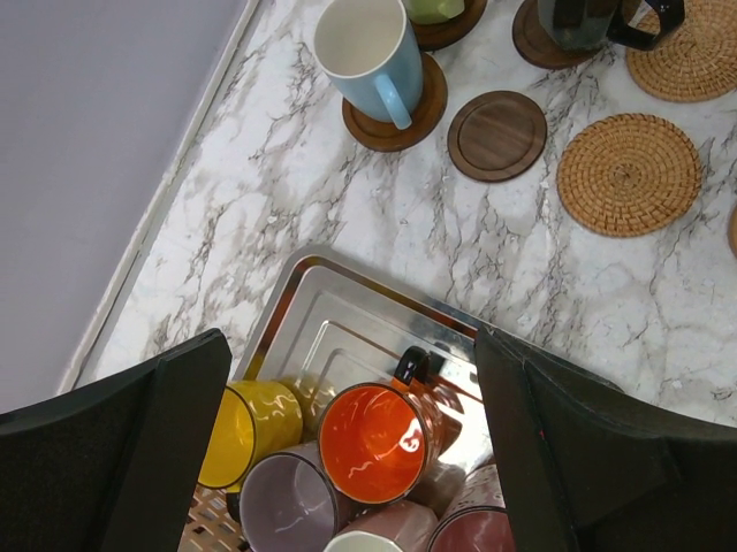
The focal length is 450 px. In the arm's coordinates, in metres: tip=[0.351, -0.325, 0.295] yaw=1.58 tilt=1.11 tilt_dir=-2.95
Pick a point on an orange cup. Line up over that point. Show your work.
Orange cup: at (382, 430)
Going straight down, the gripper lands at: (471, 360)
Gap right in the image ≈ -0.082 m
Gap up in the image ≈ -0.062 m
Image right, in the arm's axes = (cos(yaw), sin(yaw)) = (cos(1.58), sin(1.58)) = (-0.009, 1.000)
Image up, in the arm's axes = (-sin(yaw), cos(yaw)) = (-1.000, -0.009)
Move = gap right × image right + gap up × image up = -0.082 × (-0.009, 1.000) + (-0.062) × (-1.000, -0.009) = (0.063, -0.081) m
Goal = tip + move = (0.351, -0.325) + (0.063, -0.081) = (0.414, -0.406) m
Distance to move = √(0.063² + (-0.081)²) = 0.103 m
Lined up before the move (within 0.02 m)? 0.103 ≥ 0.02, so no
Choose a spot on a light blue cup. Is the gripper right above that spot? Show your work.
Light blue cup: at (366, 51)
Going straight down, the gripper lands at: (471, 360)
Gap right in the image ≈ -0.072 m
Gap up in the image ≈ 0.287 m
Image right, in the arm's axes = (cos(yaw), sin(yaw)) = (cos(1.58), sin(1.58)) = (-0.009, 1.000)
Image up, in the arm's axes = (-sin(yaw), cos(yaw)) = (-1.000, -0.009)
Move = gap right × image right + gap up × image up = -0.072 × (-0.009, 1.000) + 0.287 × (-1.000, -0.009) = (-0.286, -0.075) m
Goal = tip + move = (0.351, -0.325) + (-0.286, -0.075) = (0.065, -0.400) m
Distance to move = √((-0.286)² + (-0.075)²) = 0.296 m
Lined up (within 0.02 m)? 0.296 ≥ 0.02, so no
